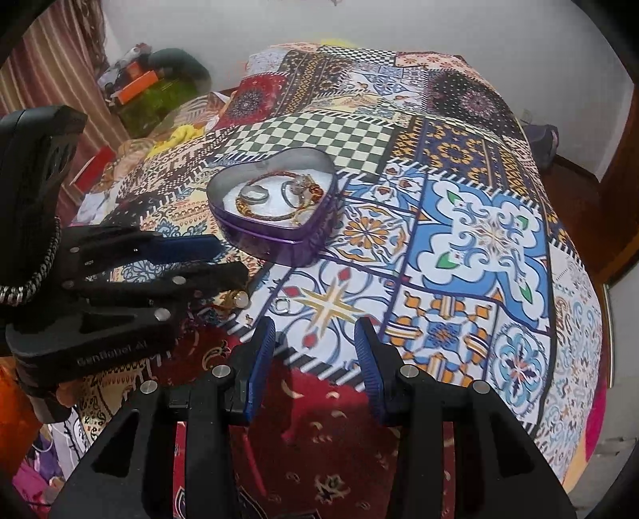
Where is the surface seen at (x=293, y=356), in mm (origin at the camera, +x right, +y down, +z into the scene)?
(-9, 48, 123)

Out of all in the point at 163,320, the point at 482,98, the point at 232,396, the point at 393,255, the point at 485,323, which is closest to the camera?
the point at 232,396

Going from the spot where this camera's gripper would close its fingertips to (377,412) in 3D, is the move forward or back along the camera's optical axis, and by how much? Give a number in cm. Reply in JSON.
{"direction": "back", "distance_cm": 6.1}

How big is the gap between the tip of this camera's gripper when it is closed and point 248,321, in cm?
4.0

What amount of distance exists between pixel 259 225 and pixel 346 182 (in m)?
0.104

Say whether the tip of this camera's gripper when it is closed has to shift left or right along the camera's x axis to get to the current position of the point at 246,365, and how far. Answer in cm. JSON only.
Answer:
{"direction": "left", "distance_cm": 2.4}

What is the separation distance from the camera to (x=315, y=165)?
0.188 meters

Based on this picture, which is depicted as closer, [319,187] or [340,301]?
[340,301]

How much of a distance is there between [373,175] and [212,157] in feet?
0.673

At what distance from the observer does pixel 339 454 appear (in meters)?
0.078

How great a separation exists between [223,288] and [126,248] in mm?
74

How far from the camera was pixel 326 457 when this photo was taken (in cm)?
7.8

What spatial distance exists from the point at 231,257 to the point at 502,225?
221 millimetres

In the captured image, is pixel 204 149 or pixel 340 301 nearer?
pixel 340 301

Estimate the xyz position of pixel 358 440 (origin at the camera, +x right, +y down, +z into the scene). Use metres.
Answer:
(0.019, 0.072, 0.081)

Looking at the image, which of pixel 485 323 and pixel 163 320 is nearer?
pixel 163 320

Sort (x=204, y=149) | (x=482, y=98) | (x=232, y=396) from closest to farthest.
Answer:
(x=232, y=396), (x=204, y=149), (x=482, y=98)

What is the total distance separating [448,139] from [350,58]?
1.851 feet

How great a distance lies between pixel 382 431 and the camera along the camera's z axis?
0.269 feet

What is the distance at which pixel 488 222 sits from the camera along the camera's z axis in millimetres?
164

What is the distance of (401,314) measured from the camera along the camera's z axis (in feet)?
0.423

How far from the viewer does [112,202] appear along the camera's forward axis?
34.8 cm

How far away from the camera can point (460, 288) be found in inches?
5.24

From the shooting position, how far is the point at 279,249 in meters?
0.153

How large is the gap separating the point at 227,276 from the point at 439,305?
125mm

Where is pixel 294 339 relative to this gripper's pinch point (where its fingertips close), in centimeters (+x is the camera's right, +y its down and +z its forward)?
(-1.0, 0.4, 0.0)

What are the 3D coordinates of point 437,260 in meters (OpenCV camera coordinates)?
(0.086, -0.003, 0.153)
